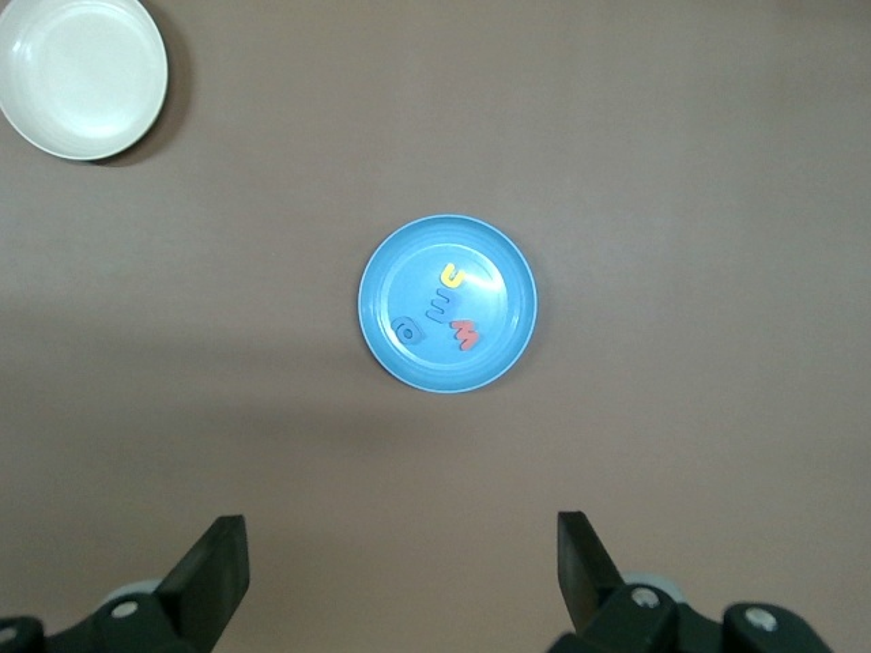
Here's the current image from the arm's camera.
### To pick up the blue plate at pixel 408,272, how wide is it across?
197mm.

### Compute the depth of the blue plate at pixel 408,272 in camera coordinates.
599mm.

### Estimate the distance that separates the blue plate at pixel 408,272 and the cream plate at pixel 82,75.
433mm.

